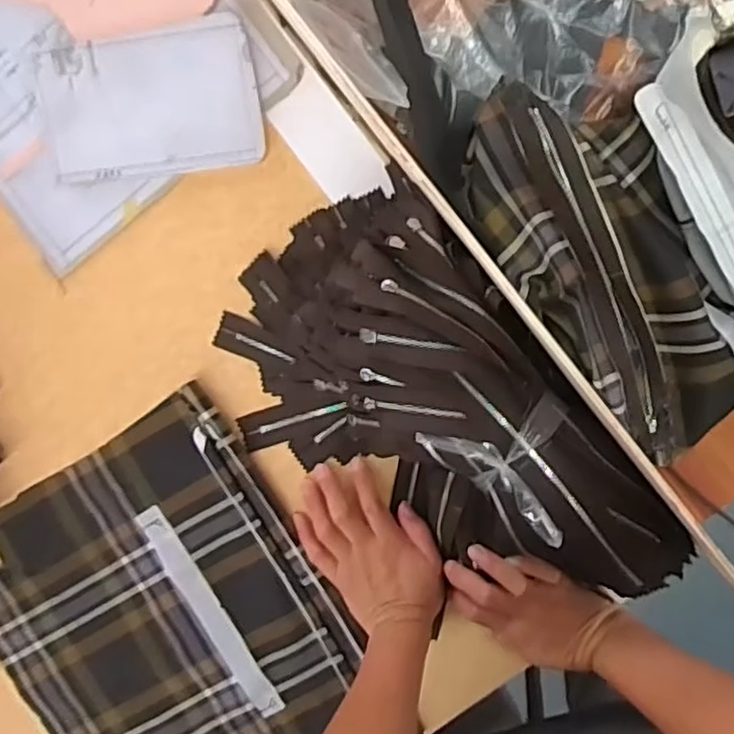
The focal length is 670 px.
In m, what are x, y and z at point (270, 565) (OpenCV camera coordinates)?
(-0.082, 0.171, 0.600)

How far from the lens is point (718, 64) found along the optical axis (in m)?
0.363

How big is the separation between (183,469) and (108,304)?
157mm

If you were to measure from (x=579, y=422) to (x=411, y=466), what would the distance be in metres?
0.163

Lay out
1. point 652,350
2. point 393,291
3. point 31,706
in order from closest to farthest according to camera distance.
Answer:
point 393,291
point 652,350
point 31,706

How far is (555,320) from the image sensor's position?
1.575ft

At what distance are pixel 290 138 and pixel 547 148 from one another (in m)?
0.218

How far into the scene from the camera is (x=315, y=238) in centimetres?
55.9

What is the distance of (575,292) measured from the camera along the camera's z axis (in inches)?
19.66

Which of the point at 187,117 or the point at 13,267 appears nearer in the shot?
the point at 187,117

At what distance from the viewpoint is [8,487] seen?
633 mm

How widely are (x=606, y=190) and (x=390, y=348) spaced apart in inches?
7.50

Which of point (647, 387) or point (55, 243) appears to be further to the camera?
point (55, 243)

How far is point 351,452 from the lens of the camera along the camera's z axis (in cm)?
58.4

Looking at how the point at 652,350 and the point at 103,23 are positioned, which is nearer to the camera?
the point at 652,350

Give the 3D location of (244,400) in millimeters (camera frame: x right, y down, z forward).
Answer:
(-103, 28, 593)

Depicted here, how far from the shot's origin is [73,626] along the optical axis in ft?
2.087

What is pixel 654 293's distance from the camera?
47.5cm

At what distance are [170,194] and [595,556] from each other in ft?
1.457

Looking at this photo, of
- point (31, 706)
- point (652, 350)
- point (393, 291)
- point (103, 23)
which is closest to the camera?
point (393, 291)

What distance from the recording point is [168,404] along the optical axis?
1.981ft

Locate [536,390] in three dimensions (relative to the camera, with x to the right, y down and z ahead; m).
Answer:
(0.120, 0.017, 0.465)

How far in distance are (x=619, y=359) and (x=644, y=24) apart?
25.8 cm
